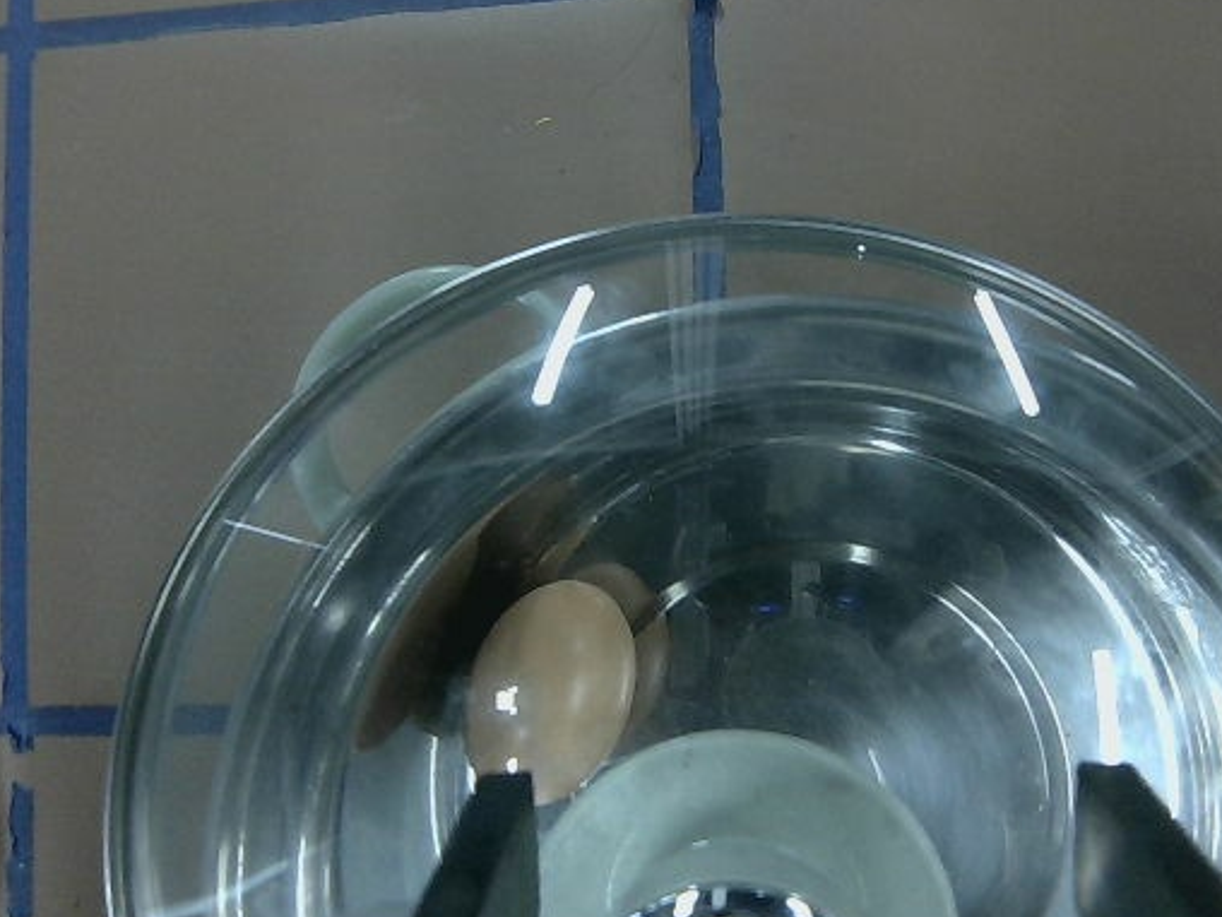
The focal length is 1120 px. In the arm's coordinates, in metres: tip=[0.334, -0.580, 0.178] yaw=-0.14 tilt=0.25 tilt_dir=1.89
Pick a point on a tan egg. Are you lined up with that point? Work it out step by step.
Tan egg: pixel (554, 672)
Going straight down, the gripper lands at: (812, 740)
Error right in the picture ≈ -0.066 m
Error up in the picture ≈ 0.006 m
Picture right, in the arm's axes = (cos(yaw), sin(yaw)) = (cos(-0.14), sin(-0.14)) = (0.990, -0.140)
Picture up, in the arm's axes = (-sin(yaw), cos(yaw)) = (0.140, 0.990)
Move = error right · picture right + error up · picture up = -0.066 · (0.990, -0.140) + 0.006 · (0.140, 0.990) = (-0.065, 0.015) m
Goal = tip + move = (0.334, -0.580) + (-0.065, 0.015) = (0.269, -0.565) m
Distance to move = √((-0.065)² + 0.015²) = 0.067 m
Lined up (within 0.02 m)? 0.067 ≥ 0.02, so no
